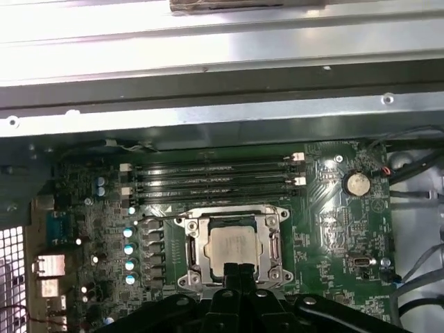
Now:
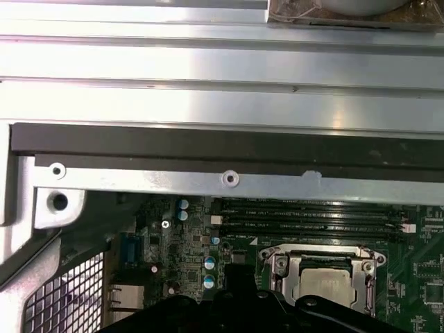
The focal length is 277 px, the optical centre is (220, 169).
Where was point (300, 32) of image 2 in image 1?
[202, 17]
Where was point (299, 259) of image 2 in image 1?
[207, 220]
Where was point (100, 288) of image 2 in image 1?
[22, 259]
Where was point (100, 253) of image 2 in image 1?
[19, 227]
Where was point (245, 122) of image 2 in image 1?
hidden
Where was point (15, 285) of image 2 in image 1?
out of view
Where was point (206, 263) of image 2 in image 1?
[124, 232]
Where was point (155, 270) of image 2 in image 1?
[79, 242]
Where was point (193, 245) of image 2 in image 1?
[114, 218]
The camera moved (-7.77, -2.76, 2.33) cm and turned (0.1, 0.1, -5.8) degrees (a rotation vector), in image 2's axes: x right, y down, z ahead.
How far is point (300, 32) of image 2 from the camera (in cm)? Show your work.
Match in image 1: (202, 17)
Lens distortion: small
Without the rotation = (202, 17) rotated by (-0.1, -0.1, 5.8) degrees = (217, 17)
Parallax in x = 217 - 300 = -83 px
Pixels from centre = 217 - 220 = -3 px
Depth = (focal length * move right - pixels from centre * move ahead) / parallax = (277 * (-7.77) - (-3) * 2.33) / (-83) = (-2152.29 - (-6.99)) / (-83) = -2145.3 / (-83) = 25.8 cm
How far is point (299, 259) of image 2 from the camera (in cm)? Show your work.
Match in image 1: (207, 220)
Lens distortion: small
Without the rotation = (207, 220) rotated by (-0.1, -0.1, 5.8) degrees = (201, 219)
Parallax in x = 201 - 299 = -98 px
Pixels from centre = 201 - 220 = -19 px
Depth = (focal length * move right - pixels from centre * move ahead) / parallax = (277 * (-7.77) - (-19) * 2.33) / (-98) = (-2152.29 - (-44.27)) / (-98) = -2108.02 / (-98) = 21.5 cm
